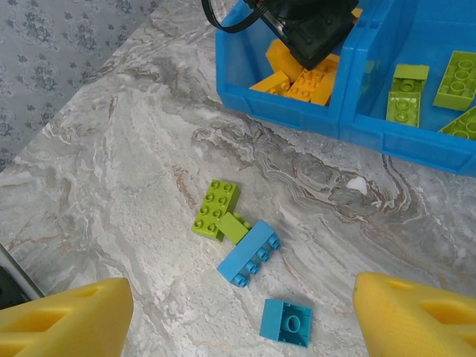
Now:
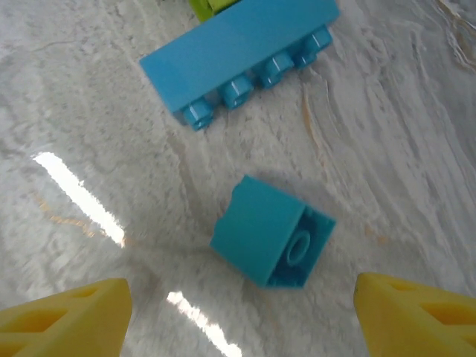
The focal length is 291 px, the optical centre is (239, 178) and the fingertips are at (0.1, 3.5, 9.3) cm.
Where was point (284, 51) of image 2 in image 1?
[261, 248]
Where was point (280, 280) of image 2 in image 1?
[290, 341]
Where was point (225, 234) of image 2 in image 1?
[263, 327]
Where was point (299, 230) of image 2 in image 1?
[289, 315]
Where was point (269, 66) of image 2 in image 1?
[258, 254]
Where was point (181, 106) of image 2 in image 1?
[232, 278]
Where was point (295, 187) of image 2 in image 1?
[293, 300]
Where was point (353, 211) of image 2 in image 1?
[324, 303]
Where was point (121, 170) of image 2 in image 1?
[219, 314]
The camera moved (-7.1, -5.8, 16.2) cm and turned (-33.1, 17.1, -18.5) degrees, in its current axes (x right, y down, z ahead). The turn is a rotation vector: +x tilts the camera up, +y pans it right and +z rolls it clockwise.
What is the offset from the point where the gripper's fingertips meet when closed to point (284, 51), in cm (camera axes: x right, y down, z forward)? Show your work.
Same point in image 1: (261, 248)
Lens distortion: small
Corrected for the turn = (261, 248) rotated by (33.1, -17.1, 18.5) degrees = (175, 64)
Parallax in x = 175 − 284 = -109 px
Pixels from centre = 175 − 239 = -64 px
Depth = (focal length × move right − pixels from centre × move ahead) ÷ parallax = (291 × (-7.1) − (-64) × 16.2) ÷ (-109) = (-2066.1 − (-1036.8)) ÷ (-109) = -1029.3 ÷ (-109) = 9.4 cm
Right of the camera = (x − centre x) × depth ÷ focal length = (284 − 239) × 9.4 ÷ 291 = 1.5 cm
Down from the camera = (y − centre y) × depth ÷ focal length = (51 − 178) × 9.4 ÷ 291 = -4.1 cm
From the fingertips = (right, down, depth) − fingertips = (1.5, -4.1, 9.4) − (0.1, 3.5, 9.3) = (1.4, -7.6, 0.1) cm
Would the fingertips close on that exact spot? no
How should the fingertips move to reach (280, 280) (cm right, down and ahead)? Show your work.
Same point in image 1: (290, 341)
Lens distortion: small
Corrected for the turn = (290, 341) rotated by (33.1, -17.1, 18.5) degrees = (178, 154)
Parallax in y = 154 − 280 = -126 px
Pixels from centre = 154 − 178 = -24 px
Depth = (focal length × move down − pixels from centre × move ahead) ÷ parallax = (291 × (-5.8) − (-24) × 16.2) ÷ (-126) = (-1687.8 − (-388.8)) ÷ (-126) = -1299 ÷ (-126) = 10.3 cm
Right of the camera = (x − centre x) × depth ÷ focal length = (280 − 239) × 10.3 ÷ 291 = 1.5 cm
Down from the camera = (y − centre y) × depth ÷ focal length = (280 − 178) × 10.3 ÷ 291 = 3.6 cm
From the fingertips = (right, down, depth) − fingertips = (1.5, 3.6, 10.3) − (0.1, 3.5, 9.3) = (1.4, 0.1, 1.0) cm
Would the fingertips close on that exact spot? maybe
